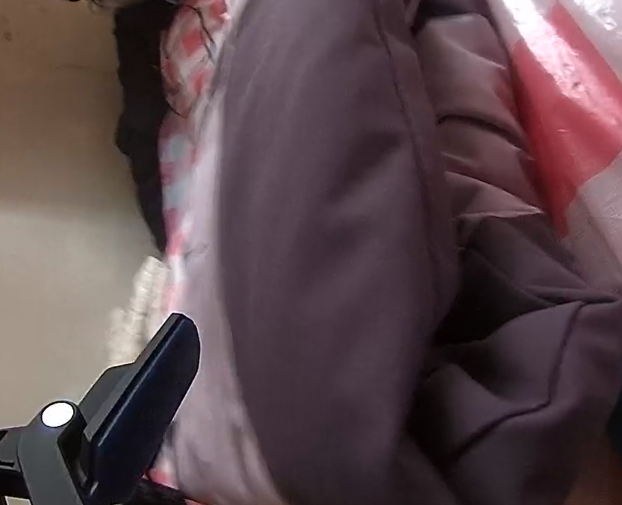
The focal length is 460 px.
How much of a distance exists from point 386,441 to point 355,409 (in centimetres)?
1.0

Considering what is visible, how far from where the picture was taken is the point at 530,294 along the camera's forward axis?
0.302 feet

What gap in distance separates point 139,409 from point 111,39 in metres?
1.47

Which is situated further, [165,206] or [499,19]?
[165,206]

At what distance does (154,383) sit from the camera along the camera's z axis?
95mm

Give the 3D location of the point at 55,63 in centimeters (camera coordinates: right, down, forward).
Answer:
(-89.0, -59.1, 130.1)

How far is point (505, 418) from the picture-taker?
75mm

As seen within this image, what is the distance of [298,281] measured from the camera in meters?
0.11

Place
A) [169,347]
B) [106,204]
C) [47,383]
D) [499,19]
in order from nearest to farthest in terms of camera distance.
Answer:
[169,347]
[499,19]
[47,383]
[106,204]

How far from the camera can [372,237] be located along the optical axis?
0.10 m

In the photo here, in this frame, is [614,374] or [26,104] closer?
[614,374]

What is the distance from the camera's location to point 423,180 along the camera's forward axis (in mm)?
100

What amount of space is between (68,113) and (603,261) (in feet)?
4.92

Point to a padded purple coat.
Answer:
(324, 122)

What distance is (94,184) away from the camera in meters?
1.19

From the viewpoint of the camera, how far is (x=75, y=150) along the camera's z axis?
1.22 metres

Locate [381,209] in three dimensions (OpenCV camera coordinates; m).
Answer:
(0.015, -0.009, 0.100)
